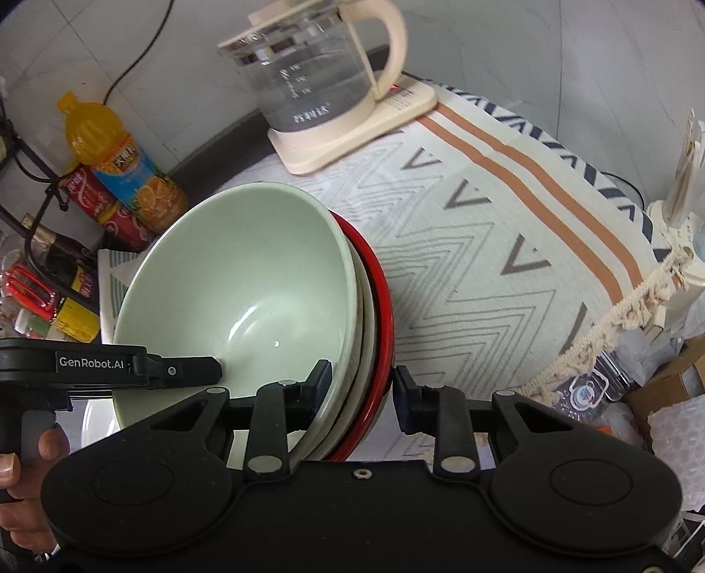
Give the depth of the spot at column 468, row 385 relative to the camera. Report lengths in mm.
The depth is 224 millimetres.
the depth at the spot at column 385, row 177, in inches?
Around 13.6 inches.
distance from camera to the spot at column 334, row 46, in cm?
Approximately 28.8 centimetres.
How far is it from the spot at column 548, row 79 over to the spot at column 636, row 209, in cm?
73.3 centimetres
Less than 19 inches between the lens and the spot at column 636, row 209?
yes
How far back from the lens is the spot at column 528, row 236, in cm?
26.2 centimetres, roughly.
